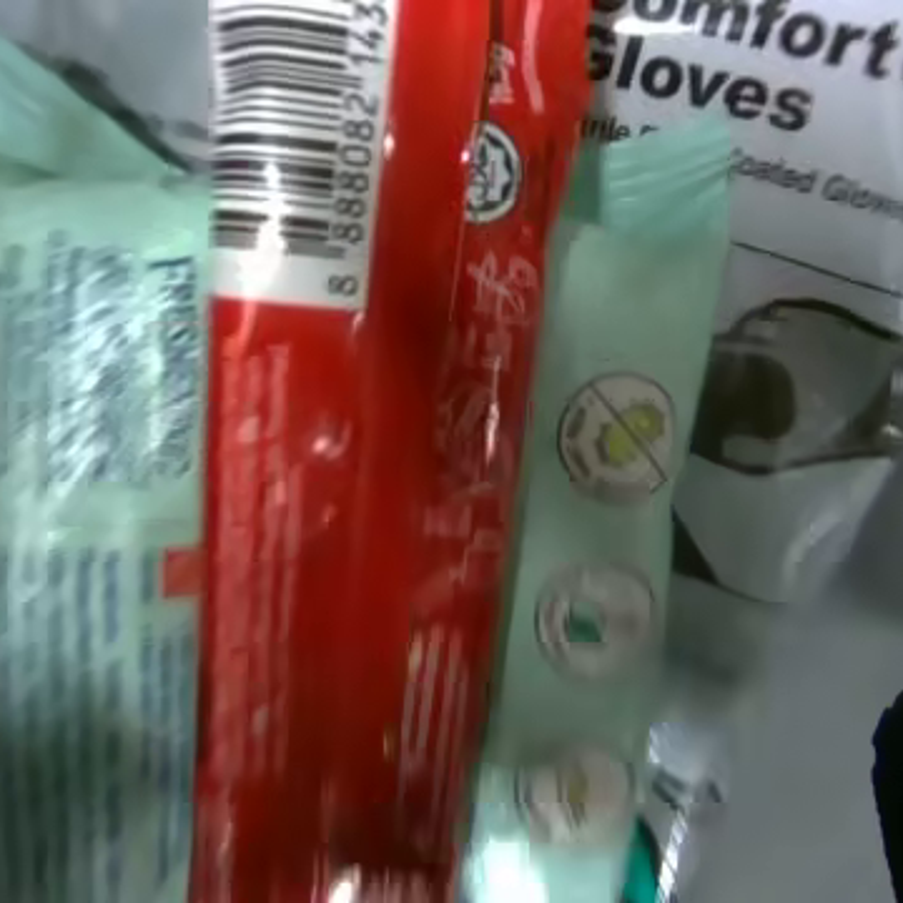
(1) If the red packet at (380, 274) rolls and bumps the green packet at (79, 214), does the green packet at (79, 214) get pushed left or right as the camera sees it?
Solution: left
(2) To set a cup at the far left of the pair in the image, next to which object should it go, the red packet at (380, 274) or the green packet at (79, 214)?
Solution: the green packet
